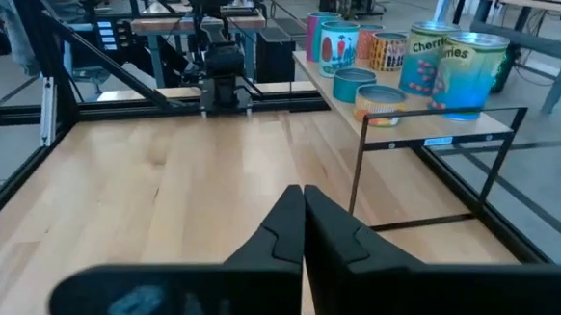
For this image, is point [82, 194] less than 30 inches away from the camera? Yep.
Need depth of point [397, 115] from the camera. Looks like 13.5 inches.
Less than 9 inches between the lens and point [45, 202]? Nope.
